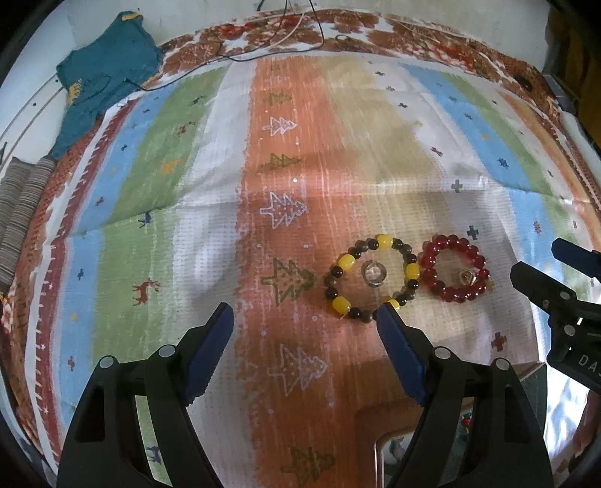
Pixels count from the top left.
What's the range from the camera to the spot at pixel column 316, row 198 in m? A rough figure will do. Roughly 0.21 m from the viewpoint.
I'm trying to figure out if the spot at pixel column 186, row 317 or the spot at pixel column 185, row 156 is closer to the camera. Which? The spot at pixel column 186, row 317 is closest.
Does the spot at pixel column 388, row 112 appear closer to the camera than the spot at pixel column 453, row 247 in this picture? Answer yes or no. no
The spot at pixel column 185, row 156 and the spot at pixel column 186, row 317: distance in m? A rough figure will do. About 0.20 m.
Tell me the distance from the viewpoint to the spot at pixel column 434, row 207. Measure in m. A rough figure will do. Around 0.21 m.
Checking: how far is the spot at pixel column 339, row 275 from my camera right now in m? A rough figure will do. Roughly 0.18 m.
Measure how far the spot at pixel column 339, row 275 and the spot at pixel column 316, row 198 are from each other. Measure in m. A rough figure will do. roughly 0.08 m
